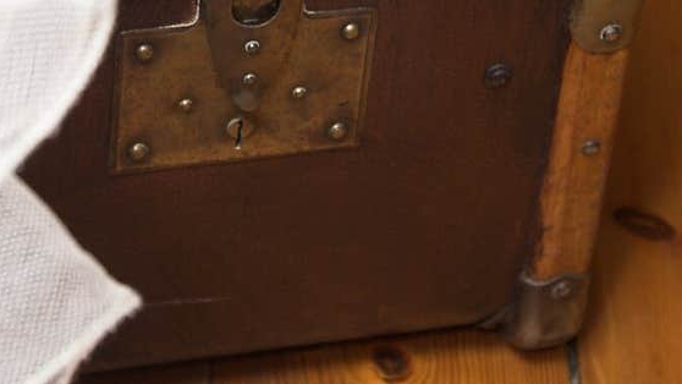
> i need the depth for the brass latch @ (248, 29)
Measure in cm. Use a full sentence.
In this image, the depth of the brass latch @ (248, 29) is roughly 104.2 cm.
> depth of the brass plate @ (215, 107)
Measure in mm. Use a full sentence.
The range from the camera to the brass plate @ (215, 107) is 1060 mm.
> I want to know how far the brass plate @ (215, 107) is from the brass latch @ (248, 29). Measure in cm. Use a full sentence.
The actual distance between the brass plate @ (215, 107) and the brass latch @ (248, 29) is close to 3.5 cm.
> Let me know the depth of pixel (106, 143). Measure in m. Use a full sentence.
Seen from the camera, pixel (106, 143) lies at a depth of 1.054 m.
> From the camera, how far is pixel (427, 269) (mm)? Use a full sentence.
From where the picture was taken, pixel (427, 269) is about 1134 mm away.
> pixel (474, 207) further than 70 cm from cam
Yes.
